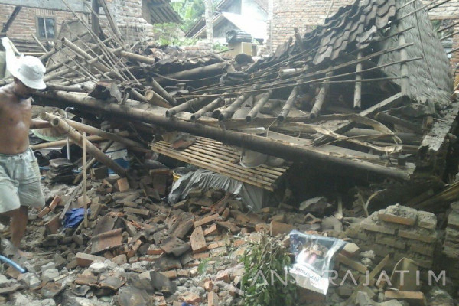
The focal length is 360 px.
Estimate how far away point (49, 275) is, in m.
3.975
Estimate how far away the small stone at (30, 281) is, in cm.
369.9
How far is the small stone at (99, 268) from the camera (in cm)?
409.0
